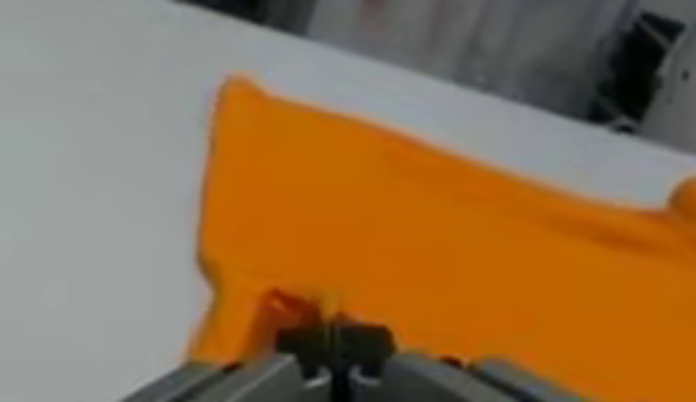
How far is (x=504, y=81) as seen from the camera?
2095mm

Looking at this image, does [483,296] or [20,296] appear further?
[483,296]

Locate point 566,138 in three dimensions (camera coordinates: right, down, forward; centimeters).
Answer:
(16.6, -4.9, 68.7)

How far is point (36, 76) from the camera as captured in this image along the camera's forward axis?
0.477 meters

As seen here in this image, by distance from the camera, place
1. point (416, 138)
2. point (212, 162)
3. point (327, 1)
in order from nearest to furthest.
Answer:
point (212, 162) → point (416, 138) → point (327, 1)

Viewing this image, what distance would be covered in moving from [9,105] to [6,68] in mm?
41

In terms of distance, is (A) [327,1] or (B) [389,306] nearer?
(B) [389,306]

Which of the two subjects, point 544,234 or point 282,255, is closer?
point 282,255

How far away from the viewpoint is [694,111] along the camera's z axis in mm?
2189

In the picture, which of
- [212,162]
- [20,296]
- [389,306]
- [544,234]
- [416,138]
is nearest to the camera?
[20,296]

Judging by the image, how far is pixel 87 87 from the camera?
48.5 centimetres

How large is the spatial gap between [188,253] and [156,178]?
0.193 feet

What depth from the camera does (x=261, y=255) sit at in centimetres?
40.5

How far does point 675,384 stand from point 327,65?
1.057 feet

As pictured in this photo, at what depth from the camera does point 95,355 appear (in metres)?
0.324

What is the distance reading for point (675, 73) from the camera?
1743 millimetres

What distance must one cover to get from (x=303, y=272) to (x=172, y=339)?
82 mm

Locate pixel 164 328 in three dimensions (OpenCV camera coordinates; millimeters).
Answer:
(-73, 50, 349)

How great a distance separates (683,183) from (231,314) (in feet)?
1.302

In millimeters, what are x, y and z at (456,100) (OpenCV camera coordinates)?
(81, -77, 672)

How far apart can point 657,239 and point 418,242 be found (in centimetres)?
18.5

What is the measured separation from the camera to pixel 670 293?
52.2cm

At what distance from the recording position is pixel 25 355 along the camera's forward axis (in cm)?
31.1
